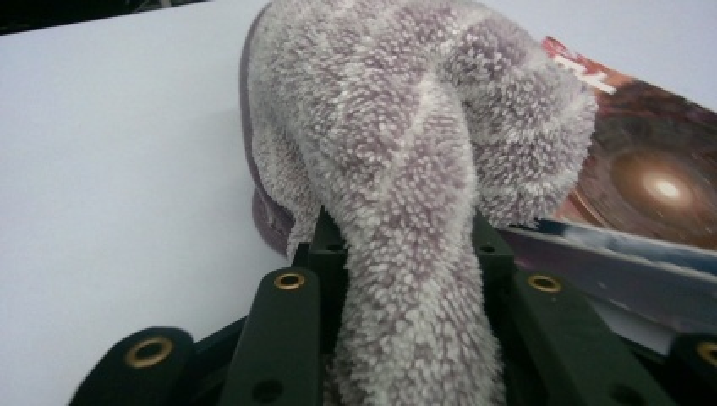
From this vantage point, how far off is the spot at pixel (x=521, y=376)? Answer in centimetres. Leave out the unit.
6.3
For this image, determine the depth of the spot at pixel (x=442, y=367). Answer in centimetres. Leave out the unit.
6.4
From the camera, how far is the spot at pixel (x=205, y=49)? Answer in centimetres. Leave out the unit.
23.5
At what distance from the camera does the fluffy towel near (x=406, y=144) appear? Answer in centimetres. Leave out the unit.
7.5
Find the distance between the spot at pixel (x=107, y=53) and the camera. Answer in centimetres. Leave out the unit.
22.6
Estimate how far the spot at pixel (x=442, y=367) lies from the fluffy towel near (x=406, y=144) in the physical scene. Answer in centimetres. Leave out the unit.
4.3
